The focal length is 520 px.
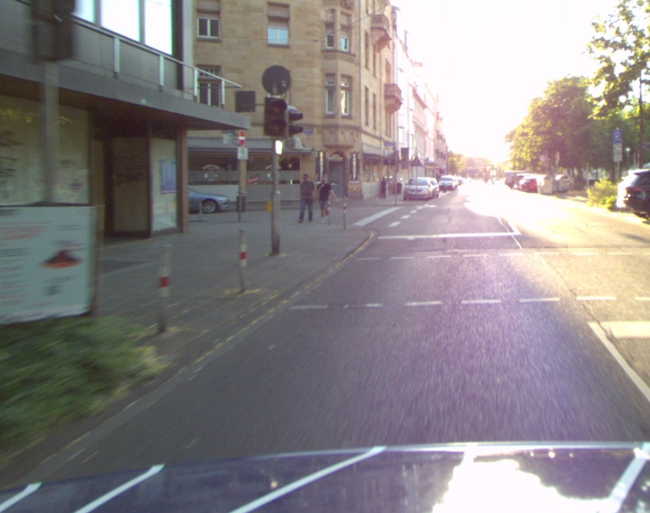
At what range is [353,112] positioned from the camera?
32029mm

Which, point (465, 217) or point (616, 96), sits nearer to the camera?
point (465, 217)

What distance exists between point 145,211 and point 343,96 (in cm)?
2026

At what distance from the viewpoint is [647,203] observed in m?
15.2

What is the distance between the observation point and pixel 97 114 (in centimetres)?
1131

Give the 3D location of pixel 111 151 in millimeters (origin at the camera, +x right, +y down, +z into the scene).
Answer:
(-4610, -2520, 13722)

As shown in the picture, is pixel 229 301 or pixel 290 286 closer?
pixel 229 301

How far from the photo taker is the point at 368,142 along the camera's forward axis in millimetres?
35659

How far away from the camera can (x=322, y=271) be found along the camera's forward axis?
10185mm

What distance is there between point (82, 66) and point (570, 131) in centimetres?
3586

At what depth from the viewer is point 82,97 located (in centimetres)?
939

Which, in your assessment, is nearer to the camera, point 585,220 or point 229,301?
point 229,301

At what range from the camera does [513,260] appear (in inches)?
384

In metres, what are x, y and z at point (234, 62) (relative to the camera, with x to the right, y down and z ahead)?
(-4.66, -10.74, 30.33)

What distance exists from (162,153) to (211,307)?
7727mm

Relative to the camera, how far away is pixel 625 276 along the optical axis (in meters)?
7.58

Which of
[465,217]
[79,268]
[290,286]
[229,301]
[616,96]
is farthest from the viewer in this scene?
[616,96]

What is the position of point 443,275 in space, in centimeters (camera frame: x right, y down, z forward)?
(206, 35, 882)

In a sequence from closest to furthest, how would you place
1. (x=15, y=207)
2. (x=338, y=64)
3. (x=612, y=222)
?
1. (x=15, y=207)
2. (x=612, y=222)
3. (x=338, y=64)

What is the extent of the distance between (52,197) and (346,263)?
5314 millimetres

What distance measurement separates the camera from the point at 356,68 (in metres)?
31.8

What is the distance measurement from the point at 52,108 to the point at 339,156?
23.3m

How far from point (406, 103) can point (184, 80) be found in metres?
41.8
